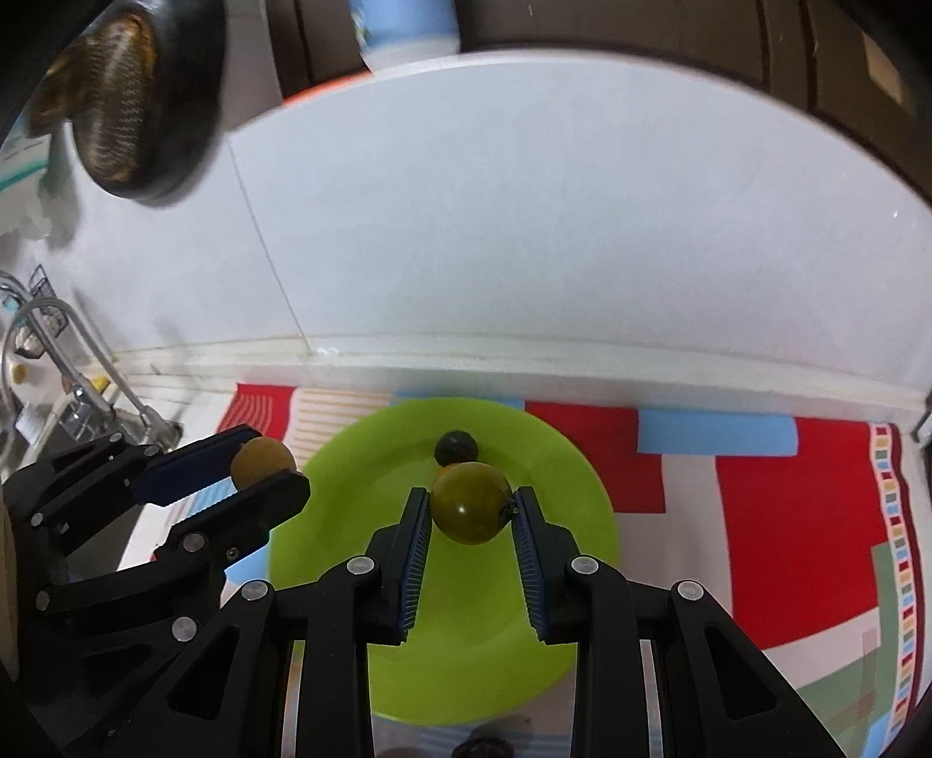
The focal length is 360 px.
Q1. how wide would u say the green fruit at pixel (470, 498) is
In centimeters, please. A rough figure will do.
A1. About 3 cm.

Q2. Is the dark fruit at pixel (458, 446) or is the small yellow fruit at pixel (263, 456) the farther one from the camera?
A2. The dark fruit is further away.

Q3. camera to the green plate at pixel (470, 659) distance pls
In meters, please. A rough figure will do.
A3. It's roughly 0.16 m from the lens.

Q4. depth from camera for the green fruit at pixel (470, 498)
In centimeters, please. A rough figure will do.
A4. 11 cm, roughly.

